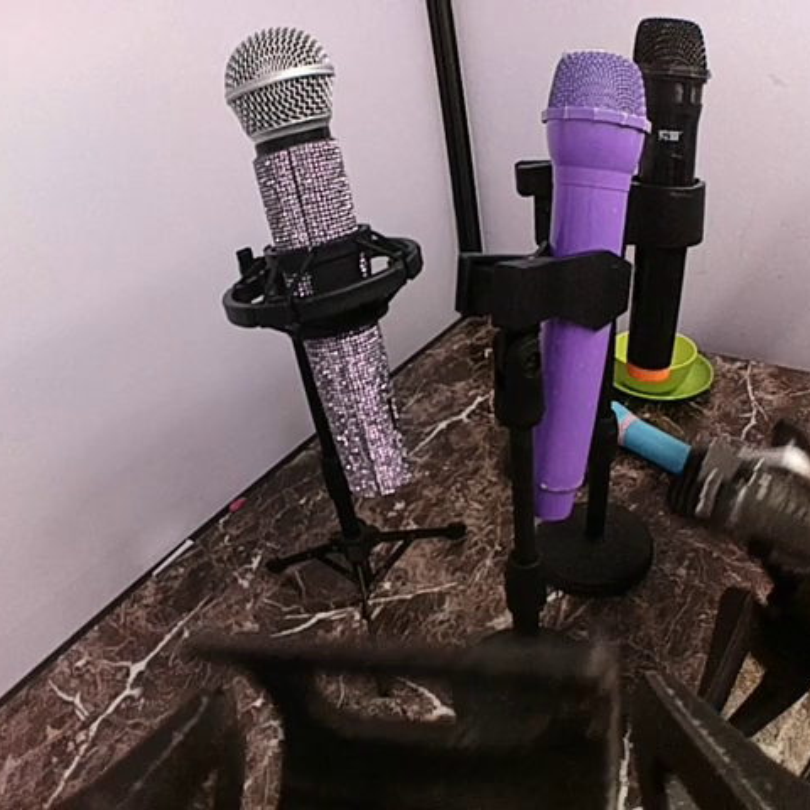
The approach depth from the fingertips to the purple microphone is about 18.3 centimetres.
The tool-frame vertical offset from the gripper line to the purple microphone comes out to 11.1 centimetres up.
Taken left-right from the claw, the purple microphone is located 6.7 centimetres to the right.
